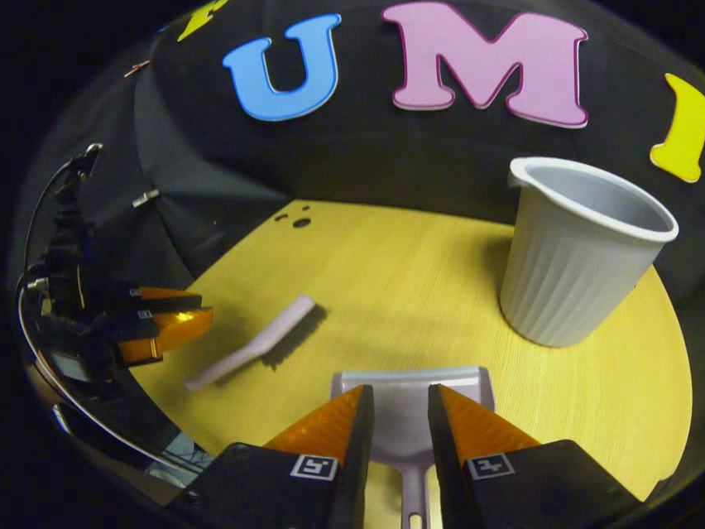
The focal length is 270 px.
Verify: the spot at pixel <581, 404> has smaller depth from the camera than the spot at pixel <473, 186>. yes
Depth reading at the spot at pixel <231, 435>, in cm? A rough figure will do. 26 centimetres
From the camera's point of view, is the spot at pixel <345, 88> more than 100 centimetres away? no
Report the depth value at the spot at pixel <337, 191>. Report lengths in cm. A rough figure will do. 75 centimetres
From this vantage point, how far off is the spot at pixel <221, 164>, in cm? A rough figure will do. 79 centimetres
Let me know the depth of the spot at pixel <546, 167>. Report lengths in cm. A rough figure will do. 27 centimetres
Distance, the spot at pixel <546, 167> to the spot at pixel <345, 88>, in cm? A rough figure will do. 43 centimetres
